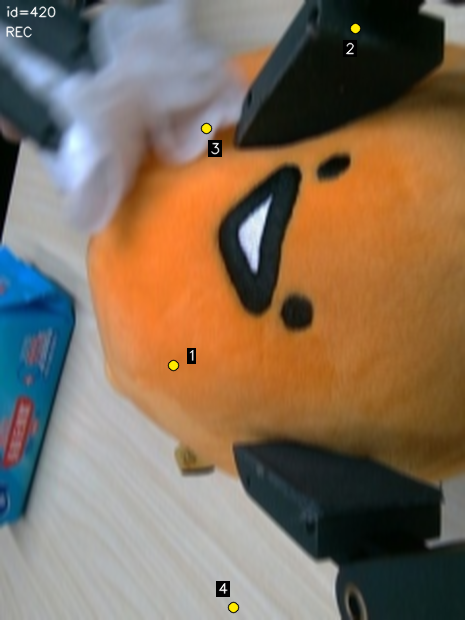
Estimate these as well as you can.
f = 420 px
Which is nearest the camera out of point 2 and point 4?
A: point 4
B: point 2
B
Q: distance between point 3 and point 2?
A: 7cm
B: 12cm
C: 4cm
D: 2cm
C
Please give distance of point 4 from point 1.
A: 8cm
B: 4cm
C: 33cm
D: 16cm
D
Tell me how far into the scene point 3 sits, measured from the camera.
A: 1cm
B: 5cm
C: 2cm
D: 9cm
D
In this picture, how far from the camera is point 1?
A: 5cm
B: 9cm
B
